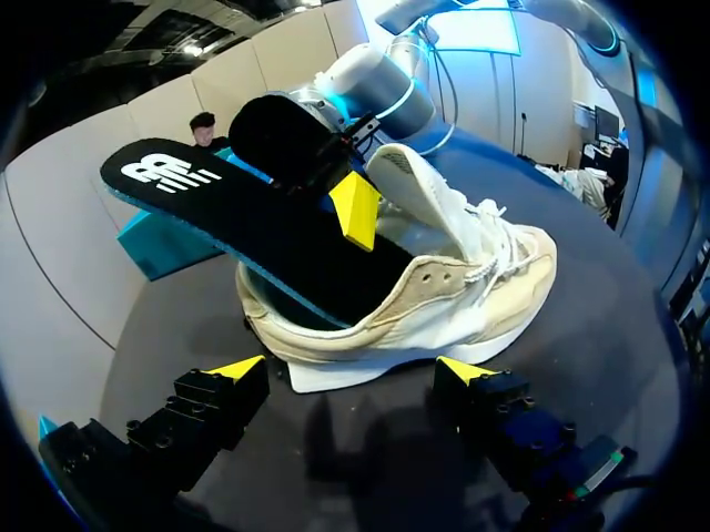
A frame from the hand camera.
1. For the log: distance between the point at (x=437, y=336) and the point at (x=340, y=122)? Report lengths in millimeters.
around 241 millimeters
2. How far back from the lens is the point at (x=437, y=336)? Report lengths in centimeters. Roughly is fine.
around 14 centimeters
